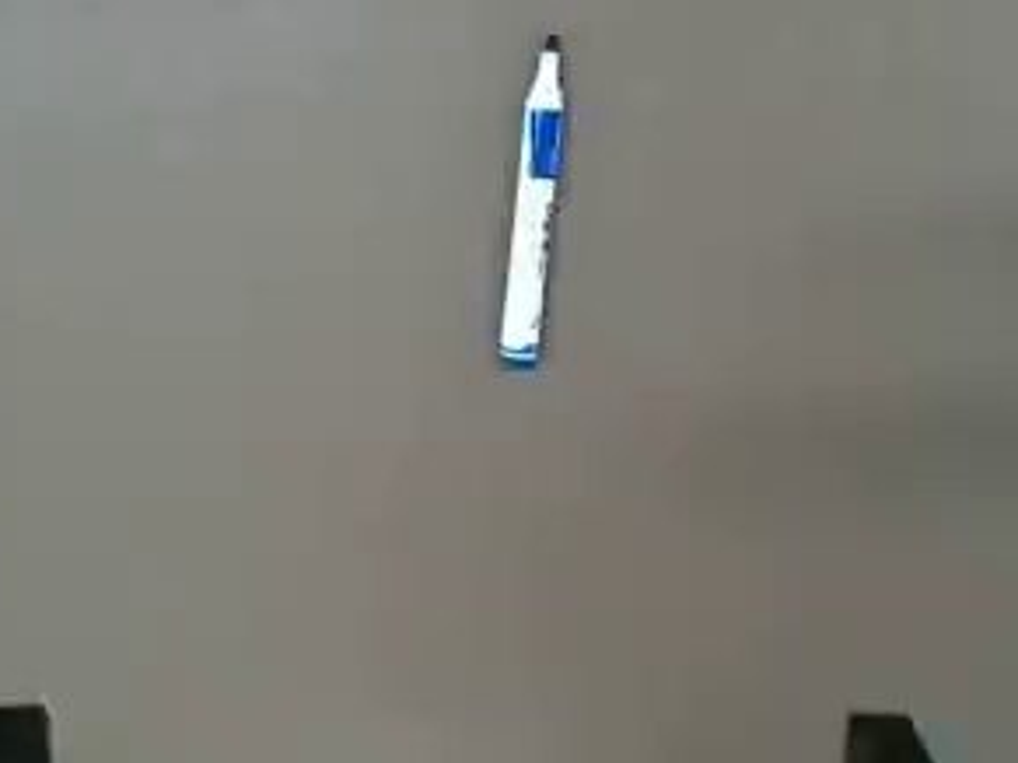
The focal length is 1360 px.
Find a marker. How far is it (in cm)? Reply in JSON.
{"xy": [547, 106], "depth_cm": 55.5}
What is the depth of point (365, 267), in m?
0.575
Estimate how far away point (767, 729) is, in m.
0.594
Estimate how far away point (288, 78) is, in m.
0.566
